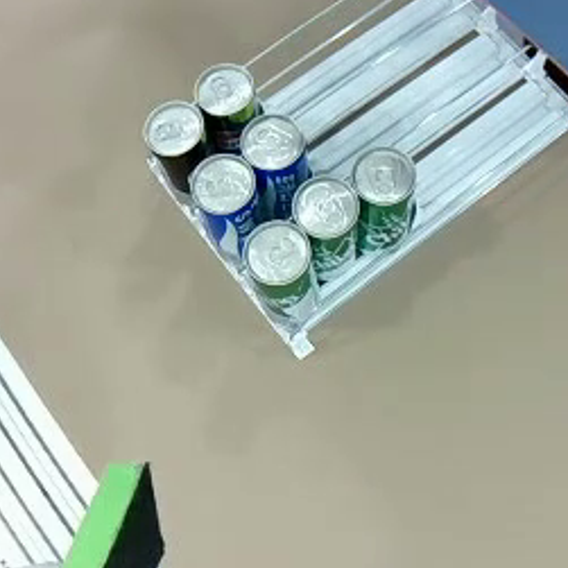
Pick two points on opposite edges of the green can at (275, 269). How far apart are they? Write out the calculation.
True size: about 4.8 cm
Opposite edges: (247, 269), (311, 269)
Size in the image = 311 - 247 = 64 px
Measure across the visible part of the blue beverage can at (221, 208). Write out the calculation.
True size: about 4.6 cm
Opposite edges: (198, 208), (256, 208)
Size in the image = 256 - 198 = 58 px
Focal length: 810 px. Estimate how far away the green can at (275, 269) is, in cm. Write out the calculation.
Depth = focal length * true size / size in the image = 810 * 4.8 / 64 = 60.8 cm
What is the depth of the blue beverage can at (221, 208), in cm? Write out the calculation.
Depth = focal length * true size / size in the image = 810 * 4.6 / 58 = 64.2 cm
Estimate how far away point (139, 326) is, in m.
0.744
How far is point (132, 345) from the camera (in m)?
0.739
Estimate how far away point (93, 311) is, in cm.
75.0
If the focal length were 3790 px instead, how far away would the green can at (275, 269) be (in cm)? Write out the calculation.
Depth = focal length * true size / size in the image = 3790 * 4.8 / 64 = 284.2 cm
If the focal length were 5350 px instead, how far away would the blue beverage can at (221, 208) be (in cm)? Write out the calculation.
Depth = focal length * true size / size in the image = 5350 * 4.6 / 58 = 424.3 cm
